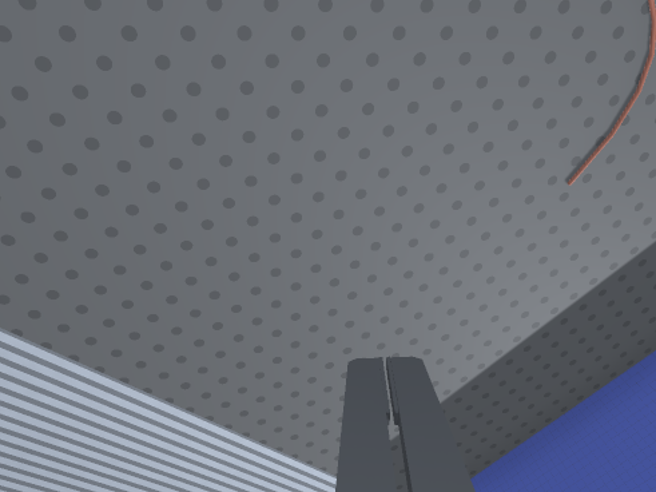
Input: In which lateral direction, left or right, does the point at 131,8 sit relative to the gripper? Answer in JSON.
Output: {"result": "left"}
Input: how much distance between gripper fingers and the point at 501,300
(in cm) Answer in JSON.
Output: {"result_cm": 42.1}
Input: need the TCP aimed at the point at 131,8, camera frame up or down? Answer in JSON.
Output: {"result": "up"}
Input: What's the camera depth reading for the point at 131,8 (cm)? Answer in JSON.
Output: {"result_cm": 30.4}
